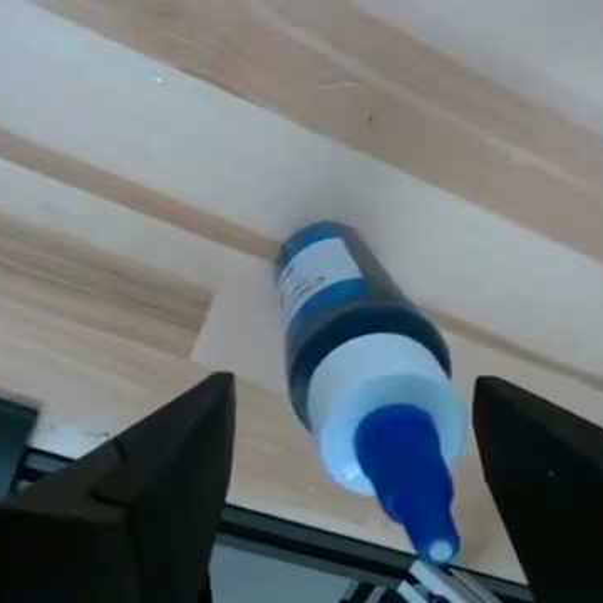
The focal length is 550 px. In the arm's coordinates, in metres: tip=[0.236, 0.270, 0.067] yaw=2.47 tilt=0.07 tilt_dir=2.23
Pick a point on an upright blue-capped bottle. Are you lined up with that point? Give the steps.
Upright blue-capped bottle: pixel (359, 344)
Spot straight below the gripper: (359, 397)
Offset right in the picture ≈ -0.001 m
Offset up in the picture ≈ 0.014 m
Picture right, in the arm's axes = (cos(yaw), sin(yaw)) = (cos(2.47), sin(2.47)) = (-0.783, 0.622)
Picture up, in the arm's axes = (-sin(yaw), cos(yaw)) = (-0.622, -0.783)
Move = offset right × picture right + offset up × picture up = -0.001 × (-0.783, 0.622) + 0.014 × (-0.622, -0.783) = (-0.008, -0.012) m
Goal = tip + move = (0.236, 0.270) + (-0.008, -0.012) = (0.228, 0.258) m
Distance to move = √((-0.008)² + (-0.012)²) = 0.014 m
Lined up (within 0.02 m)? 0.014 < 0.02, so yes
